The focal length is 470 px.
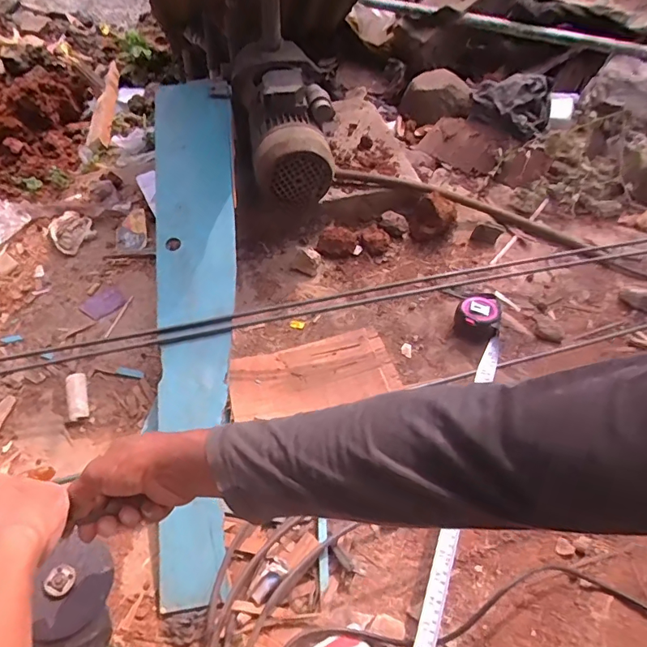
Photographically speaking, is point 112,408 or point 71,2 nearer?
point 112,408

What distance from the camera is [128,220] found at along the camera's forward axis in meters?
0.94

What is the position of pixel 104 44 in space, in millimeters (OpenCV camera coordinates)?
(-652, -832, 1415)

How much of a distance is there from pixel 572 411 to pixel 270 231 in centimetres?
71.5

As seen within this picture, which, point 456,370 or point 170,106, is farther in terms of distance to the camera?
point 170,106

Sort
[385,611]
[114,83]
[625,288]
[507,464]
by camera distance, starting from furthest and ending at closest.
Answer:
[114,83] > [625,288] > [385,611] > [507,464]

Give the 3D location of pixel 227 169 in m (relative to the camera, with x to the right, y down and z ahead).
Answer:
(-0.165, -0.265, 0.816)

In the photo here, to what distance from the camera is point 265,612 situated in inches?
21.37

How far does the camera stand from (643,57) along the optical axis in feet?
3.38

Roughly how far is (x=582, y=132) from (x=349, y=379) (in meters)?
0.76

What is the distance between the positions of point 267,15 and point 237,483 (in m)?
0.82

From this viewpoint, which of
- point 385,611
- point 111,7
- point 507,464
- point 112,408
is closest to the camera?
point 507,464

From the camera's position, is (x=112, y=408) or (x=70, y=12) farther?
(x=70, y=12)

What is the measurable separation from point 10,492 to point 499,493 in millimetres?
353

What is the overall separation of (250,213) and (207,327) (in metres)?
0.27

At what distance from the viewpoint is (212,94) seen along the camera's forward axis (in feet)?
2.81

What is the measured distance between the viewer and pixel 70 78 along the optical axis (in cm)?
123.2

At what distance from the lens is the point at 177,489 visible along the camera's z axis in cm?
39.9

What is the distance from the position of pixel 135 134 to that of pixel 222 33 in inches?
14.00

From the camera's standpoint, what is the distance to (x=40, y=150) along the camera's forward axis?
1.09 m

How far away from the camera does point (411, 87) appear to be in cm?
113.3

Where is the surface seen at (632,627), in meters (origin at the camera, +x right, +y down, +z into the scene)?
(0.347, 0.342, 0.533)

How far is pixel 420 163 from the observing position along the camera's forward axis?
101.8cm
